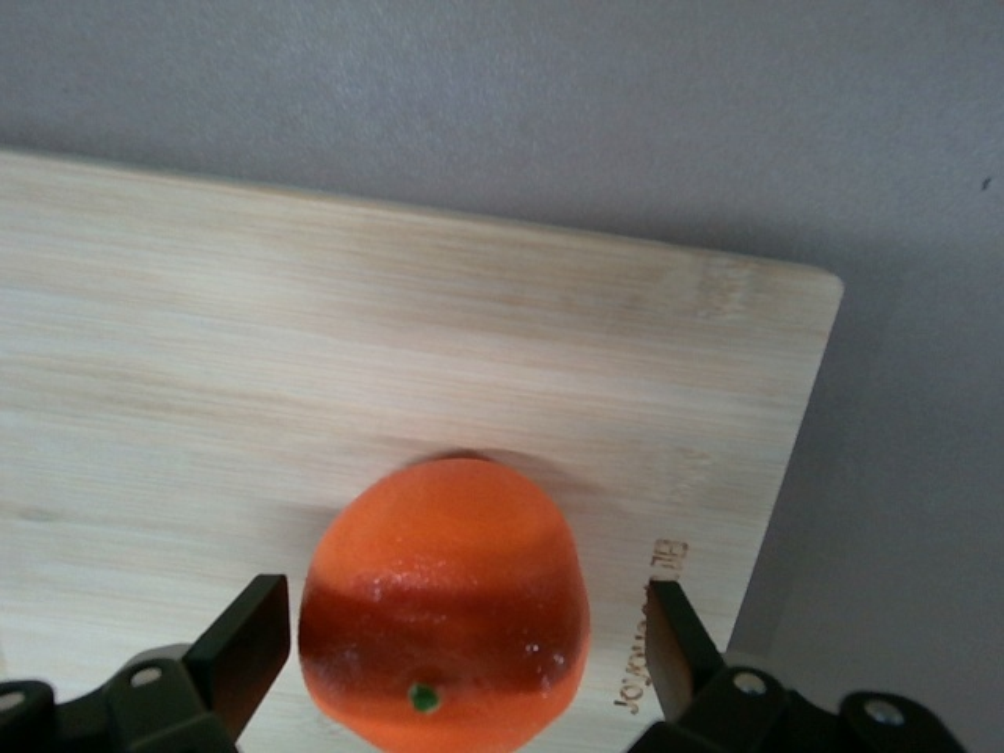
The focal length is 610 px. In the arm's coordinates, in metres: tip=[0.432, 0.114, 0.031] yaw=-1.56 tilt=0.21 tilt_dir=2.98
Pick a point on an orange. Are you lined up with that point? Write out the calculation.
Orange: pixel (447, 606)
Going straight down, the gripper lands at: (468, 613)
Offset right in the picture ≈ -0.001 m
Offset up in the picture ≈ 0.023 m
Picture right, in the arm's axes = (cos(yaw), sin(yaw)) = (cos(-1.56), sin(-1.56)) = (0.011, -1.000)
Picture up, in the arm's axes = (-sin(yaw), cos(yaw)) = (1.000, 0.011)
Move = offset right * picture right + offset up * picture up = -0.001 * (0.011, -1.000) + 0.023 * (1.000, 0.011) = (0.023, 0.001) m
New position = tip + move = (0.432, 0.114) + (0.023, 0.001) = (0.455, 0.115) m
Length of the move = sqrt(0.023^2 + 0.001^2) = 0.023 m
Lined up (within 0.02 m)? 0.023 >= 0.02, so no
